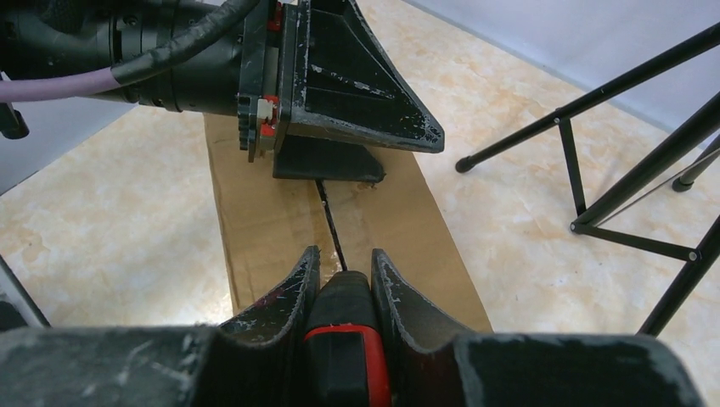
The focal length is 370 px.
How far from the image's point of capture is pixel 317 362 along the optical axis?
7.3cm

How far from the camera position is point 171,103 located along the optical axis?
189 mm

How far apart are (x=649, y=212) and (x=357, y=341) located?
52.0 centimetres

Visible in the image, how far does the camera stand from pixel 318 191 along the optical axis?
26.9 centimetres

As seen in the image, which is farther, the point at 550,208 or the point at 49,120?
the point at 49,120

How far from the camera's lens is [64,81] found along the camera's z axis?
13.3 cm

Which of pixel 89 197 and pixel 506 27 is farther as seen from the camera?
pixel 506 27

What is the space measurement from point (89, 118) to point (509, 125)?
608mm

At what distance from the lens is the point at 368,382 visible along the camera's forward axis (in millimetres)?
70

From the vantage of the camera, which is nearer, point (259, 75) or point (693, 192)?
point (259, 75)

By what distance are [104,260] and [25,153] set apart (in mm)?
227

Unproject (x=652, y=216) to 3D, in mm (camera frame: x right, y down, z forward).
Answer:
(361, 13, 448)

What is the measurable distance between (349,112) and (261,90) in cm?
4.2

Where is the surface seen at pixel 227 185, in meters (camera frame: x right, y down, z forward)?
(-0.098, -0.015, 0.272)

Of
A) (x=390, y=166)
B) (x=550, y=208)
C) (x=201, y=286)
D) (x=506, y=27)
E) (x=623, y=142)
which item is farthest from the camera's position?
(x=506, y=27)

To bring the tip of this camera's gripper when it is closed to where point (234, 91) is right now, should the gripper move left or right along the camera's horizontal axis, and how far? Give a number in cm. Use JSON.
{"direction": "left", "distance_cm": 5.9}

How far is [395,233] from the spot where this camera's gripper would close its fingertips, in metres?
0.11

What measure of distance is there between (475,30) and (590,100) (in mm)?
386

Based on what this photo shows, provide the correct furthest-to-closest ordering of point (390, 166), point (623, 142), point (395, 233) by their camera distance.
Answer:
1. point (623, 142)
2. point (390, 166)
3. point (395, 233)

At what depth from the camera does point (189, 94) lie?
0.603ft

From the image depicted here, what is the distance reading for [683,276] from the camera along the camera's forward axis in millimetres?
284

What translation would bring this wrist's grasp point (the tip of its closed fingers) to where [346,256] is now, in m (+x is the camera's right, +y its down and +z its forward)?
(-0.005, 0.013, 0.096)

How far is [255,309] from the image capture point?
0.09 meters

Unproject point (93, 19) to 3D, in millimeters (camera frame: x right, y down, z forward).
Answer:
(-118, -83, 161)

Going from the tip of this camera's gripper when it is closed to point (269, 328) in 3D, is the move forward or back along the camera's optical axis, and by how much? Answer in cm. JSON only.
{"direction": "back", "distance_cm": 7.7}

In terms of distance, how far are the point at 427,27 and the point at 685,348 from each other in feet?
1.85

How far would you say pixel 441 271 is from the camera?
23.9 centimetres
